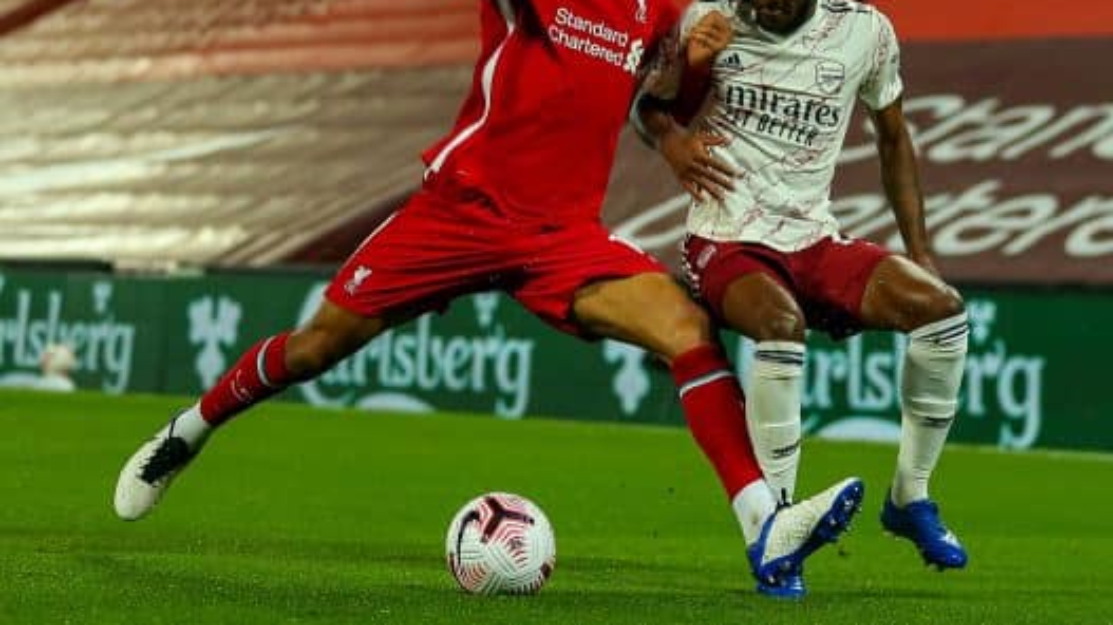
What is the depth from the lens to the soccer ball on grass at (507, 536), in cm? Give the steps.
Opposite edges: (444, 543), (556, 543)
True span across the line of sight ~ 24.3 cm
Span in the image = 556 - 444 = 112 px
Focal length ~ 5390 px
Depth = focal length * true span / span in the image = 5390 * 24.3 / 112 = 1169.4 cm
